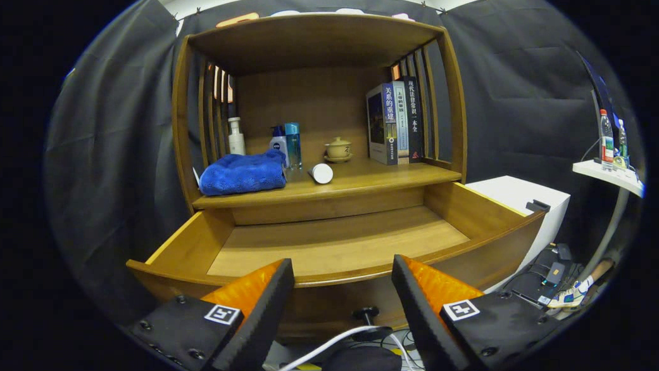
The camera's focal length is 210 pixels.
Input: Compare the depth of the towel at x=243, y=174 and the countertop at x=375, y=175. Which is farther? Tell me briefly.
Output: My answer is the countertop.
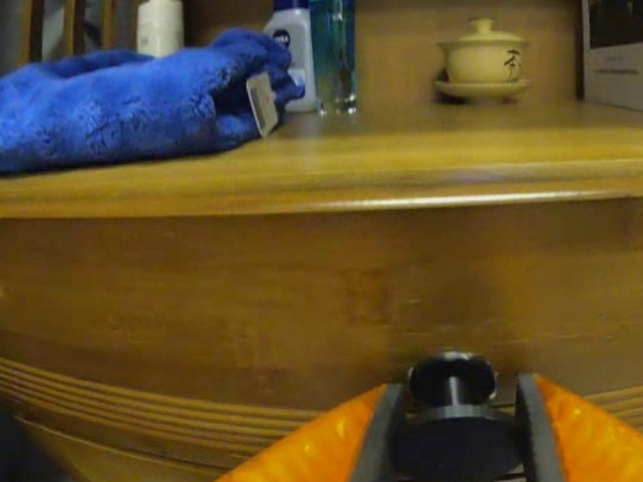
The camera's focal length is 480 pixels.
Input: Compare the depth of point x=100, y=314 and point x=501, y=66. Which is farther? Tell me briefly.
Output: My answer is point x=501, y=66.
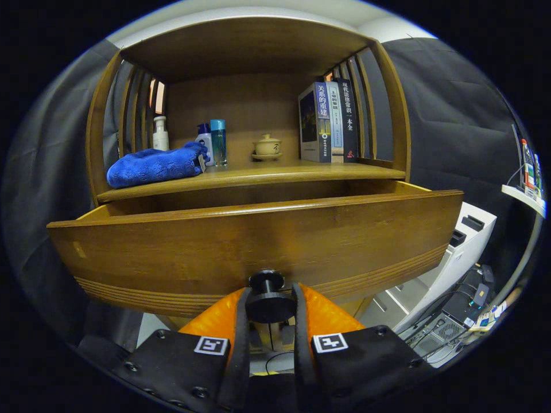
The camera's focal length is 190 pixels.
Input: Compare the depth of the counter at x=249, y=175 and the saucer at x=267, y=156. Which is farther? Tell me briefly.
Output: My answer is the saucer.
